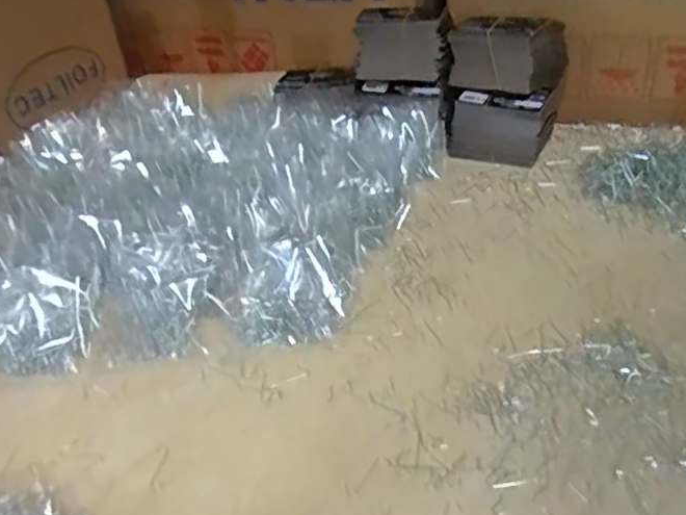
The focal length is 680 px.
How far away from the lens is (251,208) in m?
0.619

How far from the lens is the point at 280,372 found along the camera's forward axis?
513 millimetres

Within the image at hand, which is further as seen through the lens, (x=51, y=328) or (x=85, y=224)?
(x=85, y=224)

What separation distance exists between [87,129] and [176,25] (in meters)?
0.259

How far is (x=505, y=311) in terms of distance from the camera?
0.545m

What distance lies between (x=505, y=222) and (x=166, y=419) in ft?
1.179

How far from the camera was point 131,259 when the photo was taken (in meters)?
0.590

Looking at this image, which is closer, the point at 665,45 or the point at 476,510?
the point at 476,510

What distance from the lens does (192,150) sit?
71.9 cm

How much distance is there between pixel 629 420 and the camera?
0.442 meters

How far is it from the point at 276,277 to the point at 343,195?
4.83 inches

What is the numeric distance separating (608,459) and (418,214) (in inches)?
12.27

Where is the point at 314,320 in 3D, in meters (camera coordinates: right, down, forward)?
(-0.023, 0.051, 0.545)

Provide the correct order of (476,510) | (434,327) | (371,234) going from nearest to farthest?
(476,510) → (434,327) → (371,234)

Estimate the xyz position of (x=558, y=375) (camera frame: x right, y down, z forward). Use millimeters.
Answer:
(155, 85, 482)

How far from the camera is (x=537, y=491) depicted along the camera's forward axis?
409mm

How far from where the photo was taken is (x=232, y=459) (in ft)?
1.494

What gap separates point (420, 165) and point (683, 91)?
0.318 m

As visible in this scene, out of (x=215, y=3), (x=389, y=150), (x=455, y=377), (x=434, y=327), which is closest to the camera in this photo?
(x=455, y=377)

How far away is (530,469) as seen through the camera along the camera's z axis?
1.384ft

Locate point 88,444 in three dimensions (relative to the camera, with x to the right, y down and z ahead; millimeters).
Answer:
(-179, 132, 482)

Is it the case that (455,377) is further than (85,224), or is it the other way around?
(85,224)

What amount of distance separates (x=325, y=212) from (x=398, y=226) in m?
0.071
